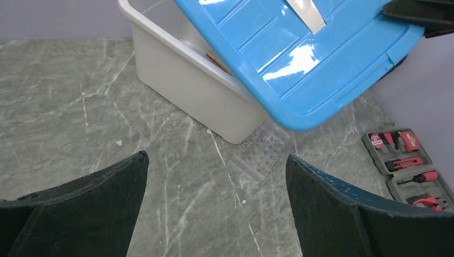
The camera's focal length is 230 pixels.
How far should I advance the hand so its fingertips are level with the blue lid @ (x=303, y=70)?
Roughly 0.158 m.

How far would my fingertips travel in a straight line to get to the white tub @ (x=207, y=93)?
Roughly 0.272 m.

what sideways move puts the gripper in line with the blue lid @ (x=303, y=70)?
Right: 0.100 m.

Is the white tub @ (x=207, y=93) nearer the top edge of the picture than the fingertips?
Yes.

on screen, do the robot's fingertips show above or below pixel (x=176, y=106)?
Below.

